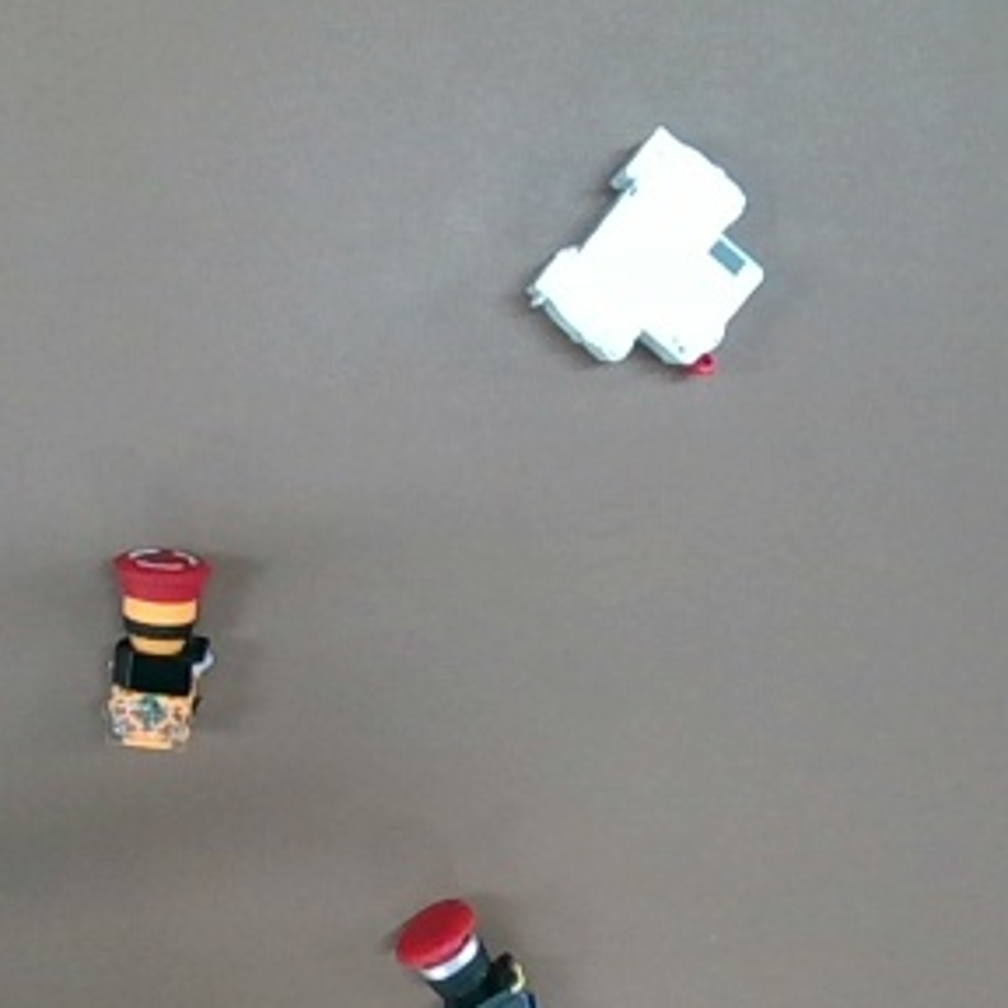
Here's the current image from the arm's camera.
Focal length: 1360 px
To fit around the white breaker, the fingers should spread 0.082 metres.
